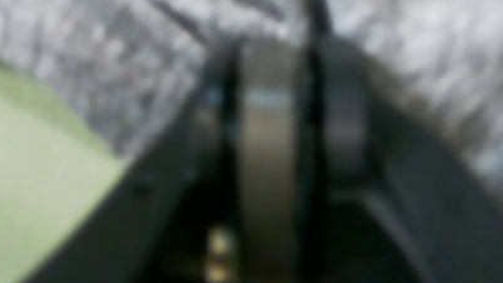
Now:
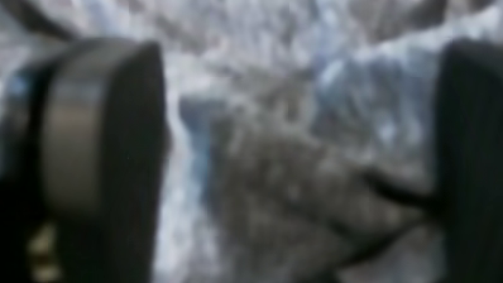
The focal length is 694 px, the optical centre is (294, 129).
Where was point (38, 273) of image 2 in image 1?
on the gripper
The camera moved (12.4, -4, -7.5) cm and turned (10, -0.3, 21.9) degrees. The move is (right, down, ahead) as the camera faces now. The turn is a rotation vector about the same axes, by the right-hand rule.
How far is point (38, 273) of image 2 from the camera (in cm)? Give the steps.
Match in image 1: it moves with the camera, so can't triangulate
Depth by eye ≈ 8.8 cm
